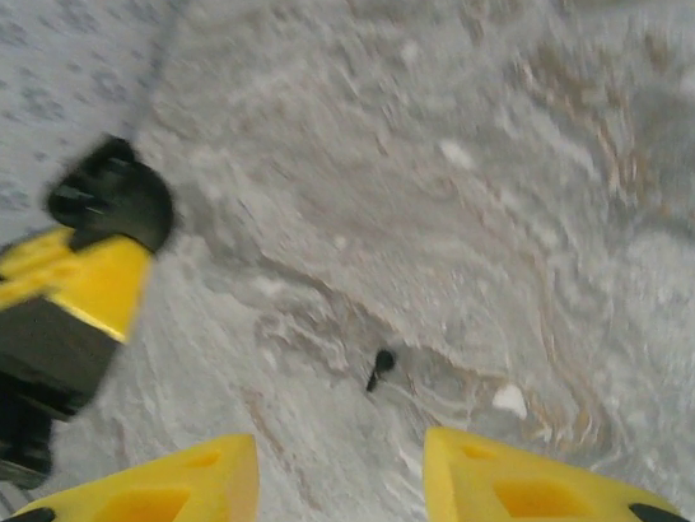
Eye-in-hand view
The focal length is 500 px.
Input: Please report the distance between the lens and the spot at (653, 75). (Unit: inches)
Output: 12.3 in
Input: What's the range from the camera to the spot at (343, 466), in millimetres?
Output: 362 mm
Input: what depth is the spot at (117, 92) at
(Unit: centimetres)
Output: 64.7 cm
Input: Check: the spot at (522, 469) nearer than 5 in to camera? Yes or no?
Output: yes
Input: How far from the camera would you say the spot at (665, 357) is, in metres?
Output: 0.275 m
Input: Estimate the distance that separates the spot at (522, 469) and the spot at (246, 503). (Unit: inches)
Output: 1.8 in
